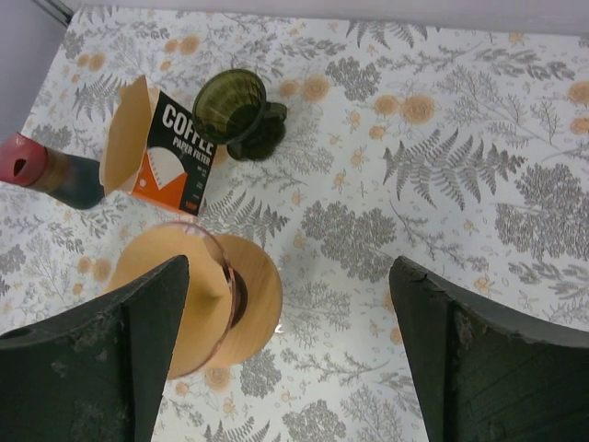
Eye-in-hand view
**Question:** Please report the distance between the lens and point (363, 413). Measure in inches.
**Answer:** Along the camera's viewing axis, point (363, 413) is 15.8in out.

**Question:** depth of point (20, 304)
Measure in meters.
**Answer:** The estimated depth of point (20, 304) from the camera is 0.619m.

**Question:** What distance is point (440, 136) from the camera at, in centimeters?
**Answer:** The estimated depth of point (440, 136) from the camera is 43.9cm.

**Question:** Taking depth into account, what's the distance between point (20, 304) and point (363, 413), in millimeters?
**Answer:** Measured in 3D, the distance from point (20, 304) to point (363, 413) is 597mm.

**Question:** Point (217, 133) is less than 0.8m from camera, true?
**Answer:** yes

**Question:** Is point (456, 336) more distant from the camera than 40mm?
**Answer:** yes

